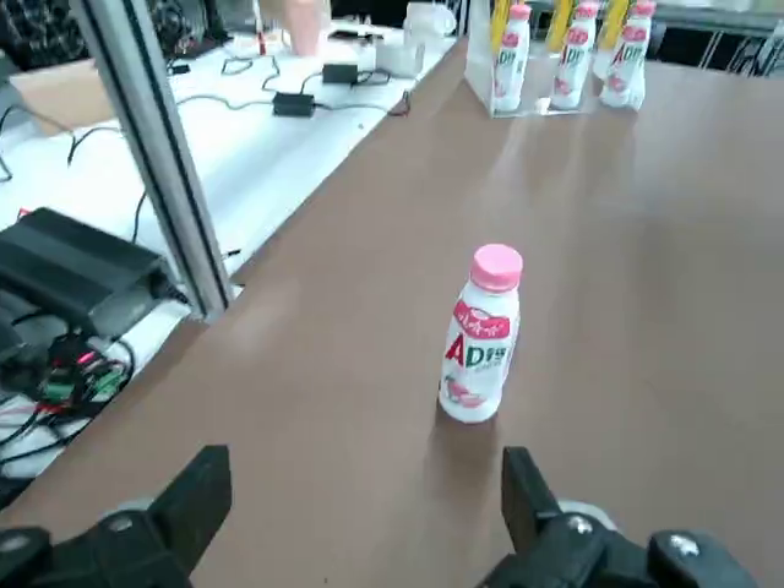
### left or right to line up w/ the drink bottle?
right

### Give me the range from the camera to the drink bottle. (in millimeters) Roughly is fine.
roughly 427 mm

